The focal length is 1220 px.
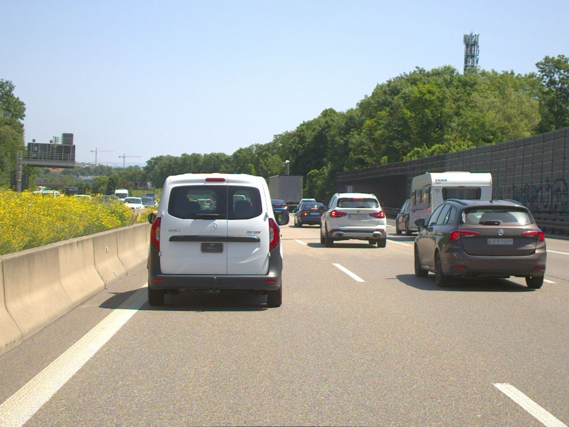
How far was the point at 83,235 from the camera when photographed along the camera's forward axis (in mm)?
17905

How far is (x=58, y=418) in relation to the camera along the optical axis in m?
8.27

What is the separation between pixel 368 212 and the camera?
1430 inches

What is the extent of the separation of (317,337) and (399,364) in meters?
2.15

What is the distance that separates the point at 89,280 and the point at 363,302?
3.92 metres

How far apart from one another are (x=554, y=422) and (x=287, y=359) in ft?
11.5

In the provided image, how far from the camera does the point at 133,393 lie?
9338mm

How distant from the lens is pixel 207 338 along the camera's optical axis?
13.0m

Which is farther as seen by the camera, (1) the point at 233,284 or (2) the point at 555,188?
(2) the point at 555,188

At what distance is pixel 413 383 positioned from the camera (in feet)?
32.8

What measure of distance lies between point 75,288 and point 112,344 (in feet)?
11.9

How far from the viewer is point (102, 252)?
19.0 metres

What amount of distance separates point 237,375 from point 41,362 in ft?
6.44

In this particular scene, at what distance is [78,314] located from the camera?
15.1m

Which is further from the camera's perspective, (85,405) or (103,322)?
(103,322)

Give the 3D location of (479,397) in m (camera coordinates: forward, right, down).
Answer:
(9.34, 1.49, 1.40)

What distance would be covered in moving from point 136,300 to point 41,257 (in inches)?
145

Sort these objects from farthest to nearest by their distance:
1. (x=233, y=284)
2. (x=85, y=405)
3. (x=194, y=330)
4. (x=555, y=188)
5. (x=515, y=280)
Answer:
(x=555, y=188) > (x=515, y=280) > (x=233, y=284) > (x=194, y=330) > (x=85, y=405)

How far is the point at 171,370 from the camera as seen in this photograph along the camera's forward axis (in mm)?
10635

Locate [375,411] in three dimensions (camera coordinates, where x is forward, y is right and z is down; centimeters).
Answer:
(871, 65, 140)

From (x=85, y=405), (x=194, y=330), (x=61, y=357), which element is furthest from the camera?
(x=194, y=330)

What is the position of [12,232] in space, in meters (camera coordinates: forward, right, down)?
(12.96, -2.90, 0.20)
